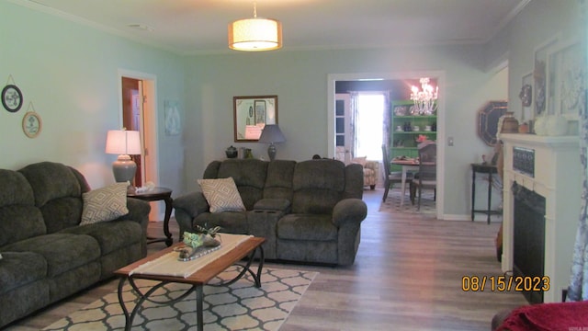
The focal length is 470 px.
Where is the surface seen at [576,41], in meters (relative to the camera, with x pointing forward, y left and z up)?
(3.12, -1.88, 0.82)

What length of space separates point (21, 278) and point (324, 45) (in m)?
4.84

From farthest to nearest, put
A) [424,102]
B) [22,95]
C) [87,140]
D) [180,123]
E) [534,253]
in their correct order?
[424,102] > [180,123] > [87,140] > [22,95] > [534,253]

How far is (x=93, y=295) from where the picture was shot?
375 cm

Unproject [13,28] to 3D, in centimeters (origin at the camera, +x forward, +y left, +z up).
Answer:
(417, 250, 122)

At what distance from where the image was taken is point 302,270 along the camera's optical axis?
4.36 m

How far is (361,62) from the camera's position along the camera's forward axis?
668cm

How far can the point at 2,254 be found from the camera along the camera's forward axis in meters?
3.27

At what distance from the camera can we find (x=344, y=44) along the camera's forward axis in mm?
6562

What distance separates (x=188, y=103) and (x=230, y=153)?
1088mm

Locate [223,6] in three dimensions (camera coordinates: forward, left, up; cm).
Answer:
(447, 67, 151)

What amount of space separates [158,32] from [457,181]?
4.46m

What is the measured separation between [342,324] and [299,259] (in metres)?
1.37

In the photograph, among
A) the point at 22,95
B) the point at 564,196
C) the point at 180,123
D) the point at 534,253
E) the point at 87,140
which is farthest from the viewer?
the point at 180,123

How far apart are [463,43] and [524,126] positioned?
9.25ft

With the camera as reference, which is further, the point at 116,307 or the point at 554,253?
the point at 116,307

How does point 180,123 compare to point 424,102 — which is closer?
point 180,123

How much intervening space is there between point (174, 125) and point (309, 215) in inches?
123

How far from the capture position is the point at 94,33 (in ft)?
17.1

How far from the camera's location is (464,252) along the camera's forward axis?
16.1ft

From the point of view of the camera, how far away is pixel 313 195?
5.03 m

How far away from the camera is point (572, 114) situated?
3141mm

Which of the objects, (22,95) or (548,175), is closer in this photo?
(548,175)
